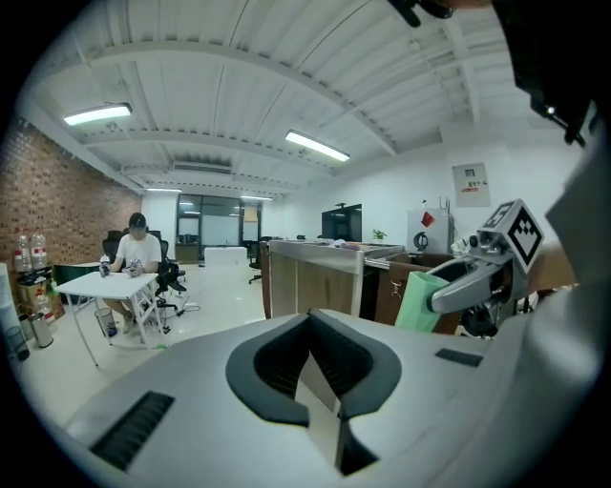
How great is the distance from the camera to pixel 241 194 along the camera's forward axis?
460.1 centimetres

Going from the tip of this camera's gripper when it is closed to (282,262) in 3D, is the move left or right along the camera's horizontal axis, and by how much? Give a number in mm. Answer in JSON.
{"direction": "left", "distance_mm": 167}

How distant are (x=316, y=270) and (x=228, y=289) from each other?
268.0 centimetres

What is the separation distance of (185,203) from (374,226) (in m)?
5.438

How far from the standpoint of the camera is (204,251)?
163.56 inches

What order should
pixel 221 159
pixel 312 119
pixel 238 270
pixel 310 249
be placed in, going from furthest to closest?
pixel 238 270 → pixel 221 159 → pixel 312 119 → pixel 310 249

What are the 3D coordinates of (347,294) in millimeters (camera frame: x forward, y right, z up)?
(489, 141, -193)

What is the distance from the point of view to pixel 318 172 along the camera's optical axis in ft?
10.953

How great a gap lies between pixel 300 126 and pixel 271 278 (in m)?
2.365

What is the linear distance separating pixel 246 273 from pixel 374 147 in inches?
171.04

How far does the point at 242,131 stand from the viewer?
6.628ft

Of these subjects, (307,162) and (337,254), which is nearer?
(337,254)

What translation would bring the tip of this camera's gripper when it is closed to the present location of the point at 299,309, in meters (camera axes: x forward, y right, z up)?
(0.649, -0.055, -0.327)

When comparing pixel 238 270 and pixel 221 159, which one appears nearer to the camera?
pixel 221 159

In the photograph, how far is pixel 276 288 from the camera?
0.973 m

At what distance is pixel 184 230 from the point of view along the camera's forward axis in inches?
150.48

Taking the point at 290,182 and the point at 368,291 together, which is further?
the point at 290,182

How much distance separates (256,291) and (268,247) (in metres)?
1.989

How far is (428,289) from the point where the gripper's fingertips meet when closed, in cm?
13.2

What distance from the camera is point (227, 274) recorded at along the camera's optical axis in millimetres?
3595

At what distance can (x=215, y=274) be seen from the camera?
342.3 cm

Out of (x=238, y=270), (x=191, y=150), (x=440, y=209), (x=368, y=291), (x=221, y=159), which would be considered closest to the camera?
(x=368, y=291)

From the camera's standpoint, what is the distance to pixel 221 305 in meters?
1.943

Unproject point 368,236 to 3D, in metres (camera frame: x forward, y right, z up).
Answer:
(2.837, 1.266, 0.096)

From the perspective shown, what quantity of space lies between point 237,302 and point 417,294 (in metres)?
2.529

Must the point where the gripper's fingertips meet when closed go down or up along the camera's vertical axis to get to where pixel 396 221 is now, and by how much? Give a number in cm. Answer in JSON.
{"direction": "up", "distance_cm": 41.3}

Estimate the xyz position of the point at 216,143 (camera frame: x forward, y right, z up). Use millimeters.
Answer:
(2040, -1650, 1777)
